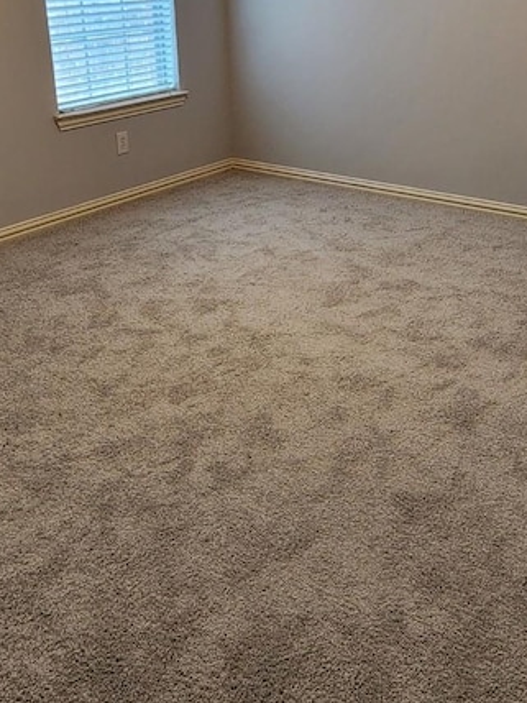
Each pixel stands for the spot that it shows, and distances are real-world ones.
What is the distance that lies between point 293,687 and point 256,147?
392 centimetres

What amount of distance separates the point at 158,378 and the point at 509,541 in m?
1.25

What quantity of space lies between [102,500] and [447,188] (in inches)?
115

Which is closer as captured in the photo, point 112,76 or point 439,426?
point 439,426

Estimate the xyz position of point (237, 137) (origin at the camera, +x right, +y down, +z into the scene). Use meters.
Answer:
(-0.18, -1.44, 5.02)

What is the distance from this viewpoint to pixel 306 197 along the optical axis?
4453mm

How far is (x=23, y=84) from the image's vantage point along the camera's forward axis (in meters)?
3.77

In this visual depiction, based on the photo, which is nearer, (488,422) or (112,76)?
(488,422)

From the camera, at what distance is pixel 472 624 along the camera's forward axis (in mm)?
1684

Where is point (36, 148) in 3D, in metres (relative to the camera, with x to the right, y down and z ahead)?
(-1.17, -1.06, 3.93)

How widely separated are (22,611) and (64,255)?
87.2 inches

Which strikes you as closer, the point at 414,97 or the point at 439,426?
the point at 439,426

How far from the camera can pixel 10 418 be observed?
8.05 feet

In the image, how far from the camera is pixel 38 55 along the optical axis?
12.4 feet

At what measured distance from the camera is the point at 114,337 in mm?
2907

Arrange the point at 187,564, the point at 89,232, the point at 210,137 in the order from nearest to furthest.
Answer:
the point at 187,564
the point at 89,232
the point at 210,137

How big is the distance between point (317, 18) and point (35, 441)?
3.12 metres

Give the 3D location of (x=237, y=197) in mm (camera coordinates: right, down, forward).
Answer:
(-155, -918, 4485)

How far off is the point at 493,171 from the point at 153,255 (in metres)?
1.89

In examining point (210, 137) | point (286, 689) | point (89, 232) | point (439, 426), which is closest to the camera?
point (286, 689)

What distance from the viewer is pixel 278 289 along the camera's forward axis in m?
3.28

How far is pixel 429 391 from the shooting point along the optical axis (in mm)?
2497

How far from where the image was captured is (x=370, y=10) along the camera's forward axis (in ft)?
13.4
